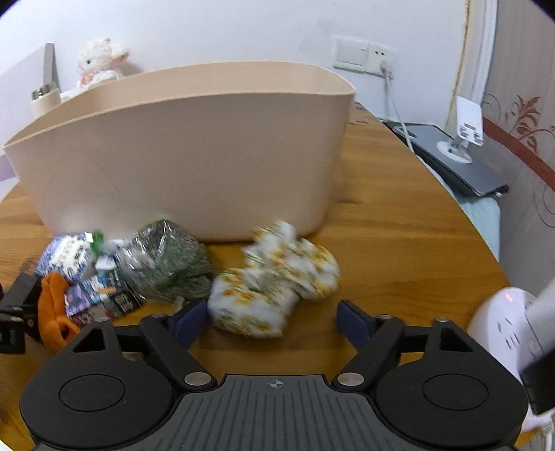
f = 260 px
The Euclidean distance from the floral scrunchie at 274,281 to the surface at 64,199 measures 6.7 inches.
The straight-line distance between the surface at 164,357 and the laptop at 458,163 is 24.7 inches.
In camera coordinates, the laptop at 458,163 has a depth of 18.1 inches.
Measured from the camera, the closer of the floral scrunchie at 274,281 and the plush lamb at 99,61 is the floral scrunchie.
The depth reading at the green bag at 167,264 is 5.8 inches.
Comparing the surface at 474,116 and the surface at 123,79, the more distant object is the surface at 474,116.
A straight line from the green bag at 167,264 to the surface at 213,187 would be 2.2 inches long.
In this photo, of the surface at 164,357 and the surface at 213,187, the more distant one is the surface at 213,187.
